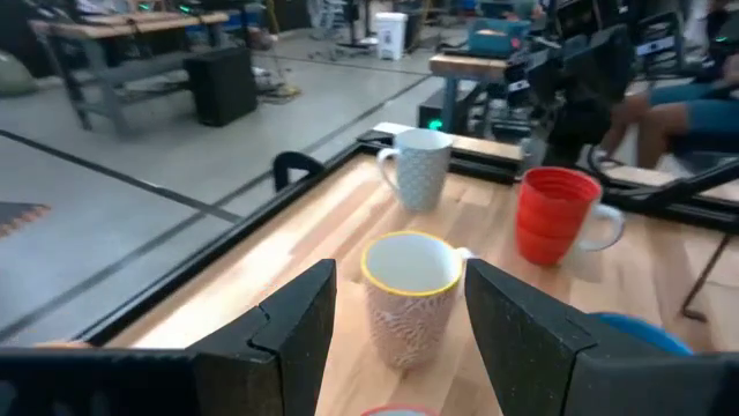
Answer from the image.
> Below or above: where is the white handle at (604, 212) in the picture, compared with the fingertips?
above
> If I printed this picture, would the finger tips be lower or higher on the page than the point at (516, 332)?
higher
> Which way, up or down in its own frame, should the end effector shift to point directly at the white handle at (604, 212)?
down
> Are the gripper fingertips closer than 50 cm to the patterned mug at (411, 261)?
yes
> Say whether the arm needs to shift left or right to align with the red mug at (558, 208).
right
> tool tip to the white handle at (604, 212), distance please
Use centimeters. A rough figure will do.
approximately 40 cm
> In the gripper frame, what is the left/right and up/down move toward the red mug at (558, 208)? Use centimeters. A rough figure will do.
right by 19 cm / down by 8 cm
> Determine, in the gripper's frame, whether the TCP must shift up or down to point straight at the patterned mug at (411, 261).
down
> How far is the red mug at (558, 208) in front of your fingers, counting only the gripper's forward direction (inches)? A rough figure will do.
approximately 11 in
